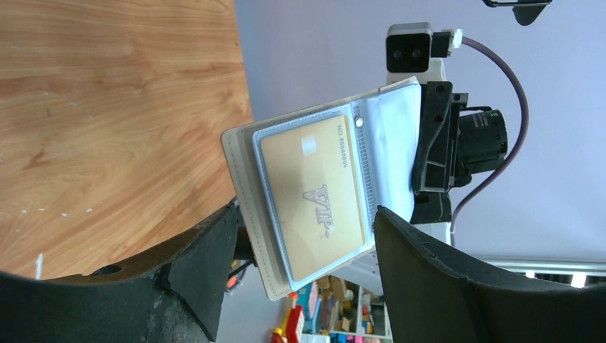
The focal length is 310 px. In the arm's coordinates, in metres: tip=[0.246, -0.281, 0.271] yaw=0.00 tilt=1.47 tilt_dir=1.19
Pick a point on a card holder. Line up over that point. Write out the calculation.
Card holder: pixel (242, 192)
Going straight down, the gripper lands at: (255, 212)
Offset right in the picture ≈ -0.005 m
Offset up in the picture ≈ 0.010 m
Picture right, in the arm's axes = (cos(yaw), sin(yaw)) = (cos(0.00), sin(0.00)) = (1.000, 0.000)
Picture up, in the arm's axes = (-sin(yaw), cos(yaw)) = (0.000, 1.000)
Move = offset right × picture right + offset up × picture up = -0.005 × (1.000, 0.000) + 0.010 × (0.000, 1.000) = (-0.005, 0.010) m
Target = tip + move = (0.246, -0.281) + (-0.005, 0.010) = (0.241, -0.271) m
Distance to move = √((-0.005)² + 0.010²) = 0.011 m
Lined up already (within 0.02 m)? 0.011 < 0.02, so yes
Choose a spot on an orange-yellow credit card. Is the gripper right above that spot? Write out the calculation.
Orange-yellow credit card: pixel (314, 196)
Going straight down, the gripper lands at: (255, 212)
Offset right in the picture ≈ 0.022 m
Offset up in the picture ≈ 0.012 m
Picture right, in the arm's axes = (cos(yaw), sin(yaw)) = (cos(0.00), sin(0.00)) = (1.000, 0.000)
Picture up, in the arm's axes = (-sin(yaw), cos(yaw)) = (0.000, 1.000)
Move = offset right × picture right + offset up × picture up = 0.022 × (1.000, 0.000) + 0.012 × (0.000, 1.000) = (0.022, 0.012) m
Target = tip + move = (0.246, -0.281) + (0.022, 0.012) = (0.268, -0.269) m
Distance to move = √(0.022² + 0.012²) = 0.025 m
Lined up (within 0.02 m)? 0.025 ≥ 0.02, so no
